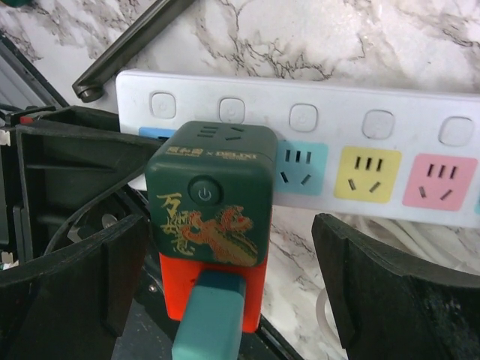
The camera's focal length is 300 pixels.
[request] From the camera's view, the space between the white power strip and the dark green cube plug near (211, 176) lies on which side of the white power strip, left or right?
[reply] left
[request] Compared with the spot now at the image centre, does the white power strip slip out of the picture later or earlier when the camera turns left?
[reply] earlier
